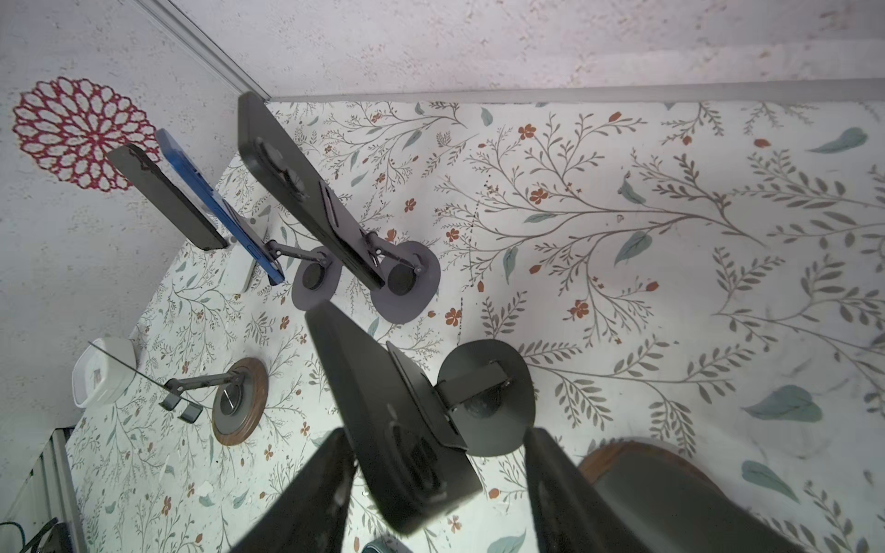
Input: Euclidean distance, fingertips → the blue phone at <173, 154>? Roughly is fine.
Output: 27 cm
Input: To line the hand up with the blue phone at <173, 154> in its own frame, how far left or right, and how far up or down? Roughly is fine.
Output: left by 19 cm and up by 6 cm
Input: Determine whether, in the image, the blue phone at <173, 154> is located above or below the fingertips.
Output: above
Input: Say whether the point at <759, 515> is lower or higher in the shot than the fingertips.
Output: lower
